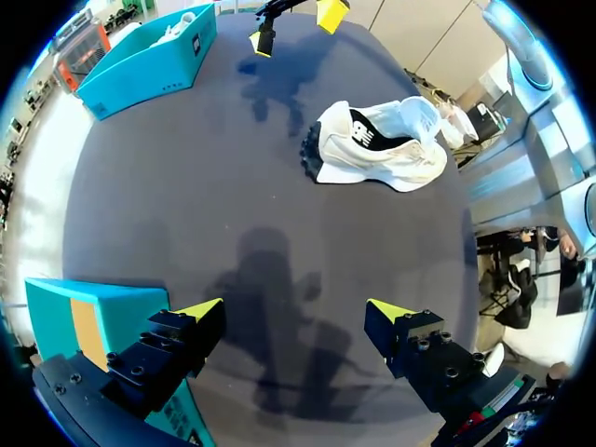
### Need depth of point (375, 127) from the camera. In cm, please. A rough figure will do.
27 cm.

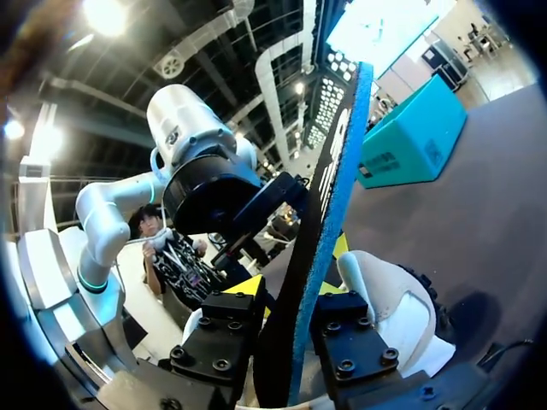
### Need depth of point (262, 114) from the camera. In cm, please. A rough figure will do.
636 cm.

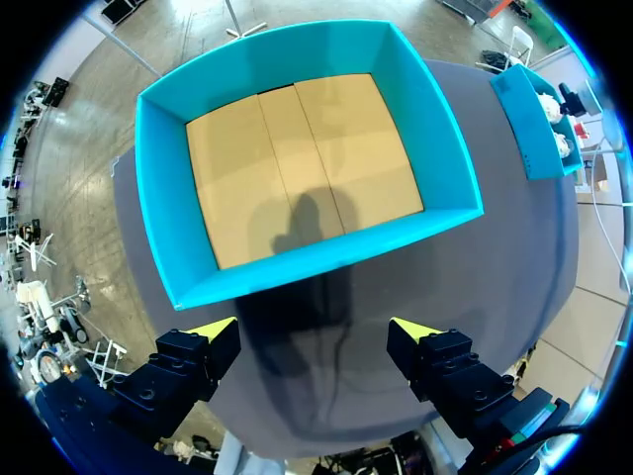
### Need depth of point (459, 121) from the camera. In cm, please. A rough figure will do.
31 cm.

